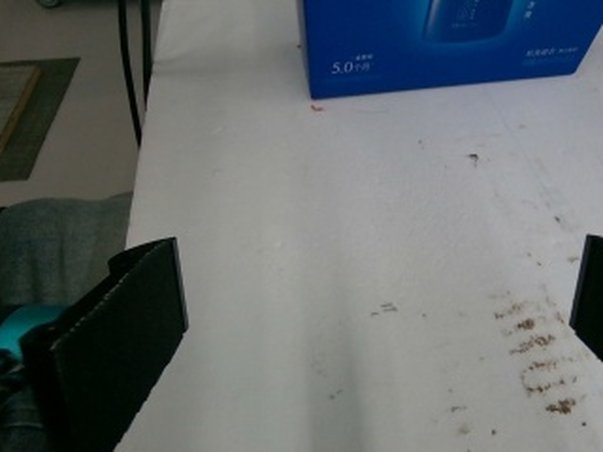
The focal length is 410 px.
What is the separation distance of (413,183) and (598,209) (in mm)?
130

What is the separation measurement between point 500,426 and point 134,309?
201 mm

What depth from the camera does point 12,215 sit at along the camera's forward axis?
0.380m

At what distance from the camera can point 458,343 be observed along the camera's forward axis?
0.227m

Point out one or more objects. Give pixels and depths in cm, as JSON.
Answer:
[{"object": "box", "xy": [453, 42], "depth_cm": 31.9}, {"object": "stained sheet", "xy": [358, 236], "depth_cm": 27.5}]

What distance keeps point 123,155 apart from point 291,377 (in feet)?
3.997

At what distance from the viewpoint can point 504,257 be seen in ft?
0.840

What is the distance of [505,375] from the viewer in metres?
0.215

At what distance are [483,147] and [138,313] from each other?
30.1cm

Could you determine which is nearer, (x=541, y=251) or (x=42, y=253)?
(x=541, y=251)

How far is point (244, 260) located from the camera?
0.892ft

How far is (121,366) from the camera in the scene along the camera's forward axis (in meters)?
0.073

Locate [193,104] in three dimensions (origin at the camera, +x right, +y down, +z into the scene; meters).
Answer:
(-0.094, -0.107, 0.368)

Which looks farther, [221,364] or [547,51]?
[547,51]

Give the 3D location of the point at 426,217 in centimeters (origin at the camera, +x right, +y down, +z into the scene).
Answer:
(8.7, -0.6, 27.9)

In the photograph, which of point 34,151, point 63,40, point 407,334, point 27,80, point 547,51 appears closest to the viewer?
point 407,334

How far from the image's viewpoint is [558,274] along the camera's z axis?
0.246m

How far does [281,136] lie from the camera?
335 millimetres
